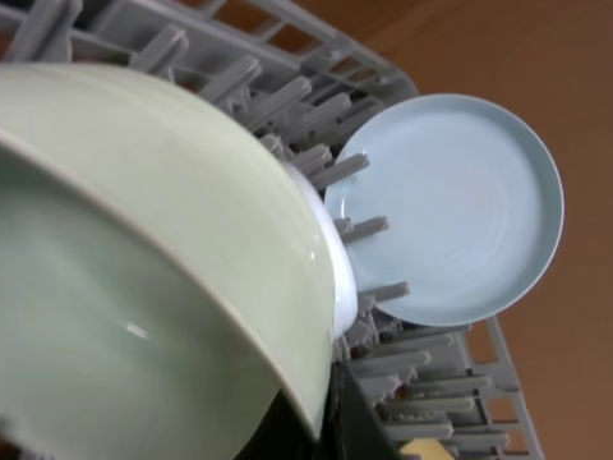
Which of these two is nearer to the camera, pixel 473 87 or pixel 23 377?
pixel 23 377

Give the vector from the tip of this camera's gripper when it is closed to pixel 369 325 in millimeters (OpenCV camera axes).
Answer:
(54, 50, 271)

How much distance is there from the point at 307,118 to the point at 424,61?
218 millimetres

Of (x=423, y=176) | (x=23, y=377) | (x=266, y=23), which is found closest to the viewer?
(x=23, y=377)

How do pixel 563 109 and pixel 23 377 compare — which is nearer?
pixel 23 377

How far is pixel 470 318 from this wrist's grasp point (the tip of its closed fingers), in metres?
0.26

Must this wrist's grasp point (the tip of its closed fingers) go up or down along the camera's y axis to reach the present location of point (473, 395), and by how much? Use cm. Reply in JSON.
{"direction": "down", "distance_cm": 13.3}

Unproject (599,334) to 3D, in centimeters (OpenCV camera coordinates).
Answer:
(34.3, 12.2, 47.1)

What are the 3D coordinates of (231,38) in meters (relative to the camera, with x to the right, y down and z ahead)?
(-0.054, -0.139, 0.301)

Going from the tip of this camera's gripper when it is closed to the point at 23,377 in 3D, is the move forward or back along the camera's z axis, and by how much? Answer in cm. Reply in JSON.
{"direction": "forward", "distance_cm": 3.3}

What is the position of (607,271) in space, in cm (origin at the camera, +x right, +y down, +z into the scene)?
(34.1, 4.7, 45.6)

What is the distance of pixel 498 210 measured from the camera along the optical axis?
330 mm

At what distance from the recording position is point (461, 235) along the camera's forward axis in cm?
33.8

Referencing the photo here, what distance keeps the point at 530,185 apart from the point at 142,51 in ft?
0.98

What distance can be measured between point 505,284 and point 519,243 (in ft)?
0.11

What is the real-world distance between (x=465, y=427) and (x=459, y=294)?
0.582 feet

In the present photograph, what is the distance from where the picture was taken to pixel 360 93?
43.6 cm

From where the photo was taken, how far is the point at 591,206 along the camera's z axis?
0.45 m

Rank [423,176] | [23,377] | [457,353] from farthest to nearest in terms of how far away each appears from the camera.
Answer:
[457,353], [423,176], [23,377]

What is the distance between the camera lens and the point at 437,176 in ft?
1.14

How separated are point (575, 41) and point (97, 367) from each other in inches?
20.59

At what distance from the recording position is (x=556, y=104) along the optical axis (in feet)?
1.47

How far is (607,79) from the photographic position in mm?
425

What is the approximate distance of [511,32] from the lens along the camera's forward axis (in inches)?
17.70

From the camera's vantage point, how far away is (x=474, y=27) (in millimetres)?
463

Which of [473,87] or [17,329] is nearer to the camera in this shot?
[17,329]

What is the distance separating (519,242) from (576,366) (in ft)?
0.91
